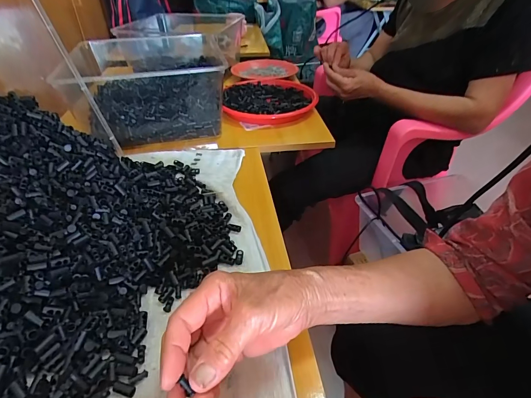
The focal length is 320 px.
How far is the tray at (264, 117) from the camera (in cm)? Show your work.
Endpoints: (223, 103), (317, 103)
Physical span ≈ 23.7 cm
Apparent span = 317 - 223 = 94 px
Distance = focal length * physical span / apparent span = 320 * 23.7 / 94 = 80.7 cm
